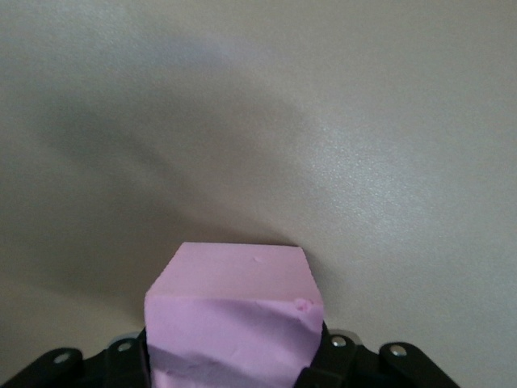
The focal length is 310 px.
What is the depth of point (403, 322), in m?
0.17
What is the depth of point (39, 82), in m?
0.15
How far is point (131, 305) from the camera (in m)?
0.17
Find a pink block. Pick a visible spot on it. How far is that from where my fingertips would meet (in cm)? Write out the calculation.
Where the fingertips would meet: at (239, 309), depth ≈ 16.4 cm
Pink block: at (234, 310), depth ≈ 10.6 cm
Ahead = object depth − fingertip depth = 10.6 − 16.4 = -5.8 cm
Right of the fingertips ≈ 0.2 cm
Down from the fingertips ≈ -2.1 cm
Total distance = √(ahead² + right² + down²) = √((-5.8)² + 0.2² + (-2.1)²) = 6.2 cm
